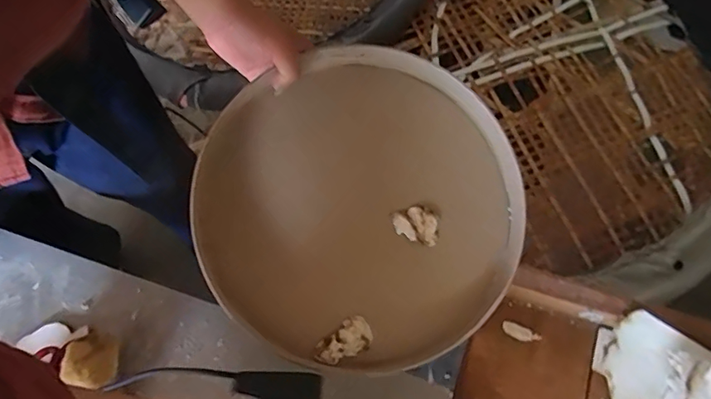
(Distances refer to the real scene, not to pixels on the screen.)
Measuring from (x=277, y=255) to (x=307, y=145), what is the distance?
11.7 cm

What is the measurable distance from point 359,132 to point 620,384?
0.35m

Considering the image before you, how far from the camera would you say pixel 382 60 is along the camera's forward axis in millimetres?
500

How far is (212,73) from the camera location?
1008 mm

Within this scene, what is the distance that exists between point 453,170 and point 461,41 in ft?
2.03

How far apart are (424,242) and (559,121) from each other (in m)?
0.58

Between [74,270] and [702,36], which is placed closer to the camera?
[74,270]

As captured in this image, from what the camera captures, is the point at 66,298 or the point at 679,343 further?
the point at 66,298

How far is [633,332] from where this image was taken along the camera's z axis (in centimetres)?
48.5

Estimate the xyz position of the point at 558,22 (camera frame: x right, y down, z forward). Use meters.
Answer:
(0.428, -0.372, 1.039)

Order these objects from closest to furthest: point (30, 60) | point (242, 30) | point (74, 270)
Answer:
point (30, 60)
point (242, 30)
point (74, 270)

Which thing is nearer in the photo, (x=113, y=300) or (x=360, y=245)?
(x=360, y=245)

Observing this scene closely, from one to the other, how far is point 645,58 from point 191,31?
95.4cm

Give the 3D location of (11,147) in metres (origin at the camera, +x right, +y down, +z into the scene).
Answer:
(-0.320, -0.048, 0.460)

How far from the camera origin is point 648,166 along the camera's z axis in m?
0.88

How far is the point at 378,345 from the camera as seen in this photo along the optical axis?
474 millimetres

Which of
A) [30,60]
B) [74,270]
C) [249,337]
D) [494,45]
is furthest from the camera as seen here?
[494,45]

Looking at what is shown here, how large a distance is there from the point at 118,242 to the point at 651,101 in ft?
3.69

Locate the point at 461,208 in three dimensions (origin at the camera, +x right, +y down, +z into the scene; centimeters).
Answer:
(10.5, 0.9, 49.2)

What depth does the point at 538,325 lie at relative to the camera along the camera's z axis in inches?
21.50

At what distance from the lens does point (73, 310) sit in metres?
0.59

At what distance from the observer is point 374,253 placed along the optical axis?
0.49 meters

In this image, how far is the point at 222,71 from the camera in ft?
3.32
